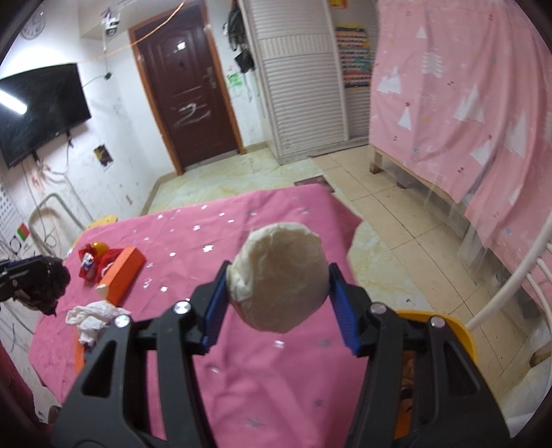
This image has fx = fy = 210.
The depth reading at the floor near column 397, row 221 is 1210 mm.
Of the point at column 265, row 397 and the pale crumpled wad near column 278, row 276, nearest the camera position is the pale crumpled wad near column 278, row 276.
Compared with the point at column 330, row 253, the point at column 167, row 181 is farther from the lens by 2156 mm.
